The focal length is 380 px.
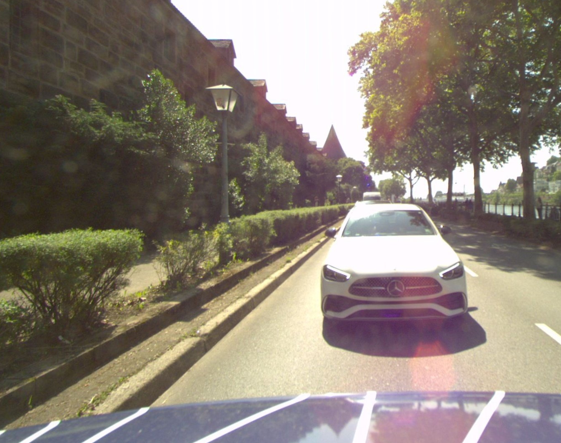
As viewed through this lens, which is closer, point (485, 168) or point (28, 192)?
point (28, 192)

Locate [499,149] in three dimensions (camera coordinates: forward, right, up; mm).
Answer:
(39066, 25397, 8332)

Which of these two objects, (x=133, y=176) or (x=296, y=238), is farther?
(x=296, y=238)

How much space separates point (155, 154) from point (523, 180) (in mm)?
16651

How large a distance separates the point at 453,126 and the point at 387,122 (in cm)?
737

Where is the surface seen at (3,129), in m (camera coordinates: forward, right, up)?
(9.06, -5.25, 1.87)

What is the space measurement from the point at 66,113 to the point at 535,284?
10.2 m

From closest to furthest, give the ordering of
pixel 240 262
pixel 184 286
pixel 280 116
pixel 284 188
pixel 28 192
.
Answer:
pixel 184 286 < pixel 240 262 < pixel 28 192 < pixel 284 188 < pixel 280 116

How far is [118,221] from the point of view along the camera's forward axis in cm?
1034

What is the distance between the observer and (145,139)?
33.7 ft

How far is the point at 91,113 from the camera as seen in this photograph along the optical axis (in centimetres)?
976

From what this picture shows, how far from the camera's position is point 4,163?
9.08 metres

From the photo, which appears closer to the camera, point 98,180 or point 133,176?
point 98,180

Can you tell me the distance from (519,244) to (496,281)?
741 cm

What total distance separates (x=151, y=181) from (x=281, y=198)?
47.7 ft

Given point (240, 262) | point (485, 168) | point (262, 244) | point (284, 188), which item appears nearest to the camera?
point (240, 262)

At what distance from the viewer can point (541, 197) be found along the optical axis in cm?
2451

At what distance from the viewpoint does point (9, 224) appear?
9.58 m

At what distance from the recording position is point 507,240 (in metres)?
13.9

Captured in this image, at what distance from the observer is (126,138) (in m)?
9.85

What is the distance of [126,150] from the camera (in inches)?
415

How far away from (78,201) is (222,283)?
4843mm

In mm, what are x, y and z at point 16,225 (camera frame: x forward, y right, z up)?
(10020, -5509, -47)
